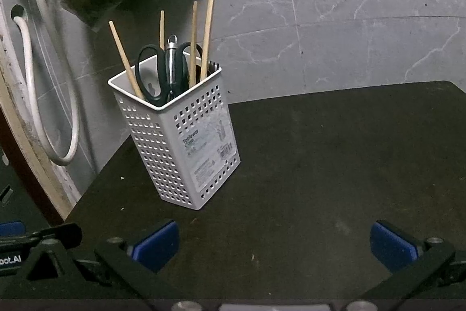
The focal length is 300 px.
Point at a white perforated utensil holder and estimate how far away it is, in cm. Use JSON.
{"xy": [184, 140], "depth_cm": 30.8}
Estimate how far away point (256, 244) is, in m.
0.291
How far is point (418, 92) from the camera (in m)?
0.520
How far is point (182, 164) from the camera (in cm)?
31.1
